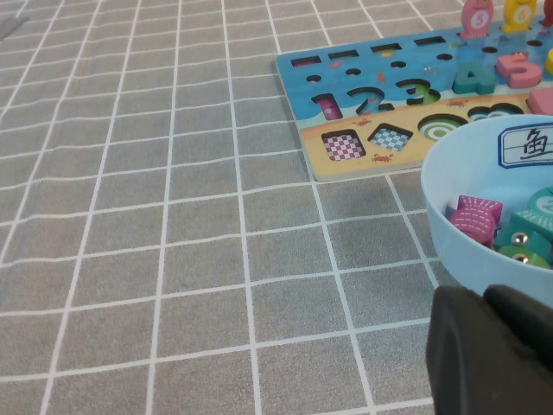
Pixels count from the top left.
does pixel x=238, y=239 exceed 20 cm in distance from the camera yes
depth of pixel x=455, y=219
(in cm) 29.8
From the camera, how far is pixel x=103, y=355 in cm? 28.4
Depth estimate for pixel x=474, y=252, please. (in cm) 24.4
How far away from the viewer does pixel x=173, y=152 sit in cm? 42.8
